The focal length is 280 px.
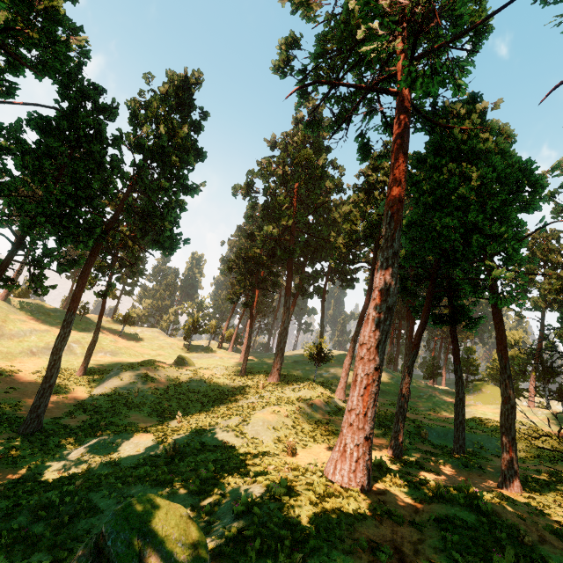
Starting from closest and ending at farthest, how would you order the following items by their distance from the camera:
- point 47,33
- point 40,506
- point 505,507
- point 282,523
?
point 282,523 < point 505,507 < point 40,506 < point 47,33

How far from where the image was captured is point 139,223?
2772 centimetres

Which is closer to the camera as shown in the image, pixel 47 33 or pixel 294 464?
pixel 294 464

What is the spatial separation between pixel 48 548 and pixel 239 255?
3004 centimetres

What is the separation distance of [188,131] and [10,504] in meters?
26.4

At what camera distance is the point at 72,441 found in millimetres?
17016

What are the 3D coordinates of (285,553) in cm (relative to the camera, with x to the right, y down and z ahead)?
(9, 648, 670)

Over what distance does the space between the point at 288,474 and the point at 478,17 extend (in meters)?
29.2

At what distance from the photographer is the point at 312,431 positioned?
1734 cm

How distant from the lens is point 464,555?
6.94 meters

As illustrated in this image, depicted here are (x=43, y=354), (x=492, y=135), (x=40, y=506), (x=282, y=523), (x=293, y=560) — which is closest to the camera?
(x=293, y=560)

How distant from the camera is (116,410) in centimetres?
2230

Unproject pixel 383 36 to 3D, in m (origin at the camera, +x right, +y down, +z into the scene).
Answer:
(3.74, -8.93, 10.27)

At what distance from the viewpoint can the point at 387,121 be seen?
790 inches

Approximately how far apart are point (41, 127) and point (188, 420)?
2190 cm

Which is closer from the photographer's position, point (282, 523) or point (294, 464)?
point (282, 523)

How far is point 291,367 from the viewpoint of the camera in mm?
42656

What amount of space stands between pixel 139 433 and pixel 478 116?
2978 cm

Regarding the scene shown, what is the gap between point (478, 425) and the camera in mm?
27953

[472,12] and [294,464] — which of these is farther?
[472,12]

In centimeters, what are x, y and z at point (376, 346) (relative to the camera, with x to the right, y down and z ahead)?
(379, 256, 1116)

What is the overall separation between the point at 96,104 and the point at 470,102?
25.5m

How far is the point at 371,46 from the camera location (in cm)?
1171
